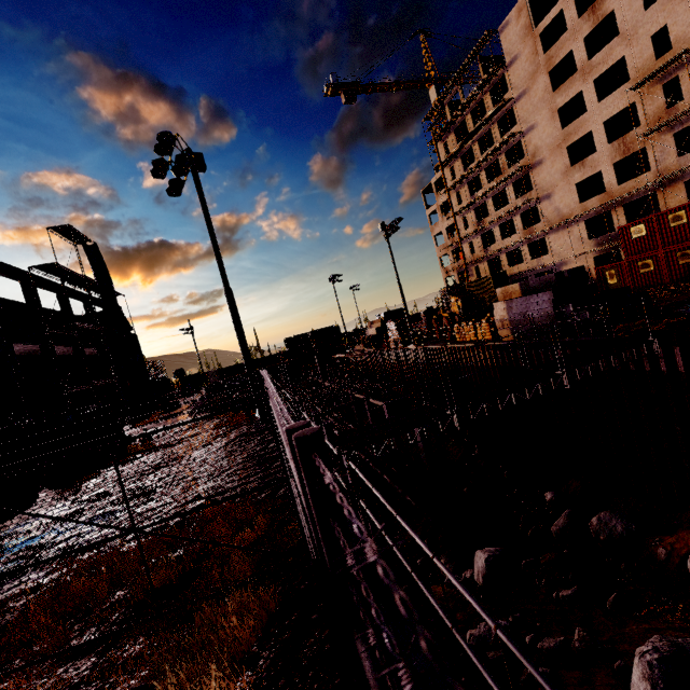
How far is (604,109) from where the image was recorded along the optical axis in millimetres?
32438

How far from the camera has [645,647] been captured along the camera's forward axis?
4688 millimetres

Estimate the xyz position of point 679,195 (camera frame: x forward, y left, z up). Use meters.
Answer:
(28.92, -28.06, 12.52)

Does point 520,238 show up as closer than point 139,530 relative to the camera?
No

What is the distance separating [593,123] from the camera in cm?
3362

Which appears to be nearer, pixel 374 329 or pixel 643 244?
pixel 643 244

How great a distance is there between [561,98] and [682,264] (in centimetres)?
2369

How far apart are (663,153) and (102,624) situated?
43.6 meters

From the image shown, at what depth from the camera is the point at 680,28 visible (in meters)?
26.2

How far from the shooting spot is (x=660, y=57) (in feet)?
98.4

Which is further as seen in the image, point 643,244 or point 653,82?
point 653,82

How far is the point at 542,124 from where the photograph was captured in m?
38.5

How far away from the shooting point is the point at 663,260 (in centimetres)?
2434

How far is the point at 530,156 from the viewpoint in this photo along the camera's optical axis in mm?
40875

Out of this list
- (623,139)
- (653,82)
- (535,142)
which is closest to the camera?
(653,82)

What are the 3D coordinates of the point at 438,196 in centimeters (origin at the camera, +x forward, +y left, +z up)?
(5941, -1606, 2553)

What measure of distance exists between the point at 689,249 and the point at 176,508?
106 feet

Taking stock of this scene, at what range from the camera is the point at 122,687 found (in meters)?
3.46

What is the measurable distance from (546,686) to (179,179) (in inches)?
642

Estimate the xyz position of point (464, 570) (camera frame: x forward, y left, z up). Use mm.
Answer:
(12727, -4395, -8332)

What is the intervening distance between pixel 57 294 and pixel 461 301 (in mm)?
29647

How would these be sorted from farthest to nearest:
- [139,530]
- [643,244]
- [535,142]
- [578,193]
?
1. [535,142]
2. [578,193]
3. [643,244]
4. [139,530]

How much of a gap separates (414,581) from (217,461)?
8.55 metres
